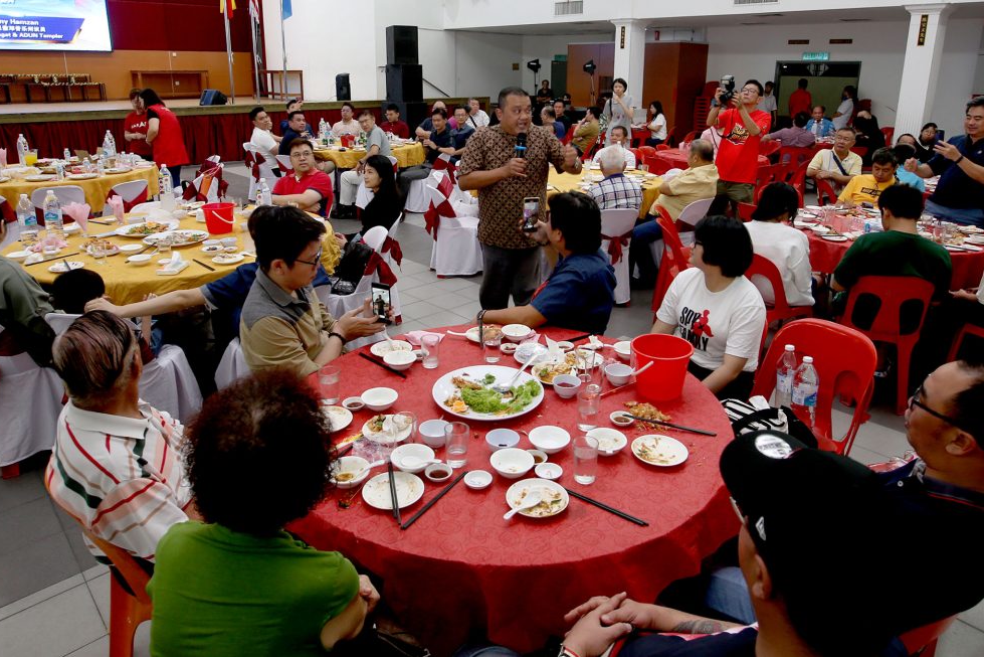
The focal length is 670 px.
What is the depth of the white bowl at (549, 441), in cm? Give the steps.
Opposite edges: (527, 438), (571, 438)
Actual span: about 13.6 cm
Span in pixels = 571 - 527 = 44 px
Depth = focal length * actual span / span in pixels = 670 * 13.6 / 44 = 207.1 cm
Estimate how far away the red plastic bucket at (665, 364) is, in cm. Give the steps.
Opposite edges: (661, 333), (661, 403)
Actual span: about 24.8 cm
Span in pixels = 403 - 333 = 70 px
Depth = focal length * actual span / span in pixels = 670 * 24.8 / 70 = 237.4 cm
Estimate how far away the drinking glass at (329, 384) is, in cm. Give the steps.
Opposite edges: (329, 364), (328, 405)
Actual span: about 14.0 cm
Span in pixels = sqrt((329 - 328)^2 + (405 - 364)^2) = 41 px
Depth = focal length * actual span / span in pixels = 670 * 14.0 / 41 = 228.8 cm
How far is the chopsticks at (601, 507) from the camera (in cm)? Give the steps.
Opposite edges: (565, 490), (648, 526)
Actual span: about 23.9 cm
Span in pixels = sqrt((648 - 565)^2 + (526 - 490)^2) = 90 px
Depth = focal length * actual span / span in pixels = 670 * 23.9 / 90 = 177.9 cm
